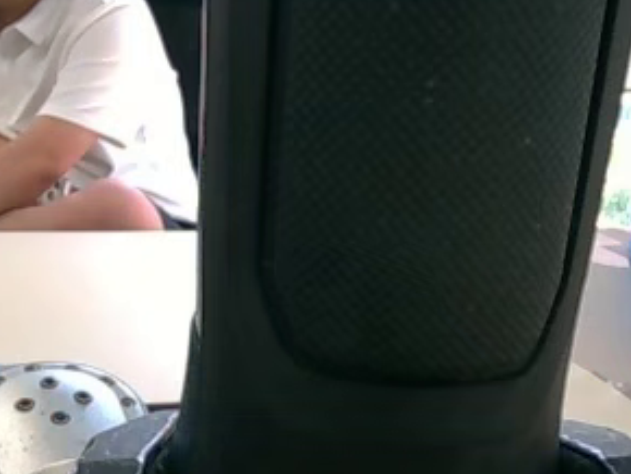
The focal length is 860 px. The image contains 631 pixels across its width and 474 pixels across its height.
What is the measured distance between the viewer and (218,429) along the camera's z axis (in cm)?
7.0

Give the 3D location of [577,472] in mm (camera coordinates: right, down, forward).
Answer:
(24, 22, 77)

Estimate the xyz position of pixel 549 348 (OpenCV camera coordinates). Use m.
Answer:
(0.019, 0.009, 0.068)

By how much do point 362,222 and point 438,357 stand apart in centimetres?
1.2

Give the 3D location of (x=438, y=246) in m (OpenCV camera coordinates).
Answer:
(0.009, 0.001, 0.062)

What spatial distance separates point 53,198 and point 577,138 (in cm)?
122.2

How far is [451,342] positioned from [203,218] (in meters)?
0.022

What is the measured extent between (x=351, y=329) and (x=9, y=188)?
1.185 m

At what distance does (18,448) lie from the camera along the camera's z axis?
22.8 cm

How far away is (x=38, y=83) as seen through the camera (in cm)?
130.6

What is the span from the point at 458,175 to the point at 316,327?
1.5 centimetres

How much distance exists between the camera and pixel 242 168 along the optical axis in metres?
0.064

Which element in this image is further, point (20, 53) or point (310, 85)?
point (20, 53)

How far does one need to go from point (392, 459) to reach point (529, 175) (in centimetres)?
2.4

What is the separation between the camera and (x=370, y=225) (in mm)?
62

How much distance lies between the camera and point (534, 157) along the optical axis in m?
0.063

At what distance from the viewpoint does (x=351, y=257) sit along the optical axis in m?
0.062

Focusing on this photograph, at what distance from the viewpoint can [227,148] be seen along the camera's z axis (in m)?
0.065

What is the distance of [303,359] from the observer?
6.4cm

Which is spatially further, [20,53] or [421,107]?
[20,53]
